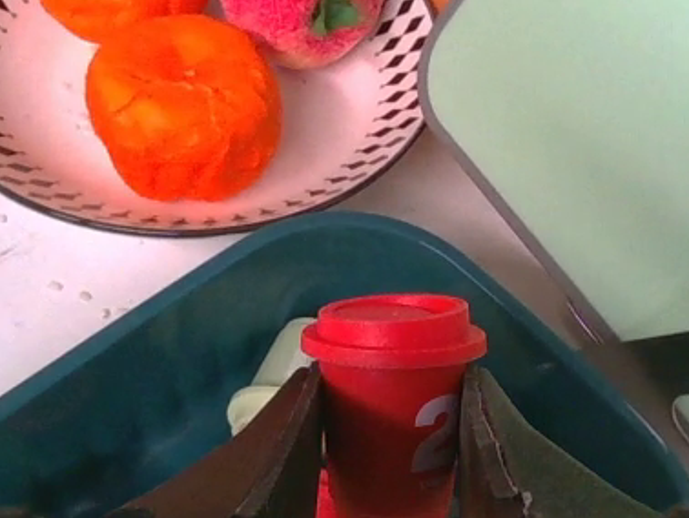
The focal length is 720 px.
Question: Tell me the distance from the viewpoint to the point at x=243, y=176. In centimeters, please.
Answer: Estimated at 25.8 centimeters.

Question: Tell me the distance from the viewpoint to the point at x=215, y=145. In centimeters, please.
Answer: Estimated at 24.3 centimeters.

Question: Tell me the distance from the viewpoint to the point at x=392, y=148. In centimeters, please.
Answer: Estimated at 26.3 centimeters.

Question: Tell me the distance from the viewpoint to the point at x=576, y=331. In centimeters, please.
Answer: Estimated at 25.8 centimeters.

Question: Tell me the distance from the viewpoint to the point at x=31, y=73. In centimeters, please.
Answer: Estimated at 29.4 centimeters.

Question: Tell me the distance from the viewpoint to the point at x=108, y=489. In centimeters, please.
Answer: Estimated at 21.4 centimeters.

